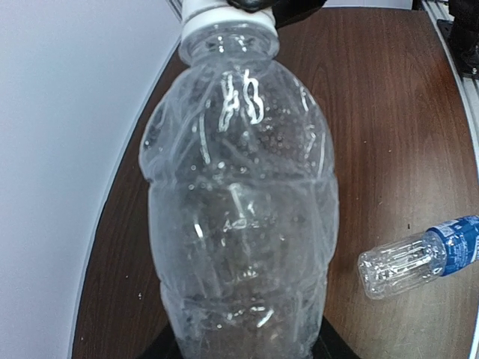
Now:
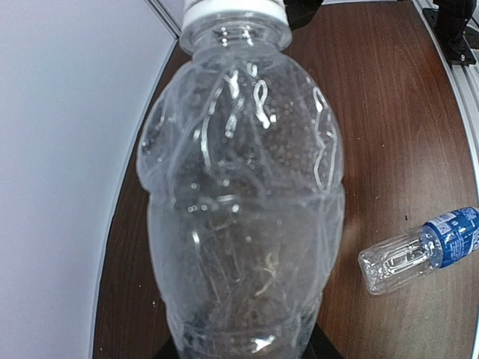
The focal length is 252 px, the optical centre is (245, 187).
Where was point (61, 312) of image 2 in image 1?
[44, 297]
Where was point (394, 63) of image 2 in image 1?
[406, 70]
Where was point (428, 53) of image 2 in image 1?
[440, 64]
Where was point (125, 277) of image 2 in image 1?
[112, 267]
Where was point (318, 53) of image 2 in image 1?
[329, 54]
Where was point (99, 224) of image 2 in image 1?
[90, 210]
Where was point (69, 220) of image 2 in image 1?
[60, 202]
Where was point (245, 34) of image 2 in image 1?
moved
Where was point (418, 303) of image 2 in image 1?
[415, 314]
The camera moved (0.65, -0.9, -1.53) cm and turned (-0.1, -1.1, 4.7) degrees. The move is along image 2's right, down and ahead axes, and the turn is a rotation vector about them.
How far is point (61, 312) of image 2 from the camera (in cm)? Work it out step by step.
In image 1: (44, 297)
Lens distortion: too large to triangulate
Estimated depth ≈ 39.5 cm
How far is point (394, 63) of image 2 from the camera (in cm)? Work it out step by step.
In image 1: (406, 70)
Lens distortion: too large to triangulate
Estimated depth ≈ 39.2 cm
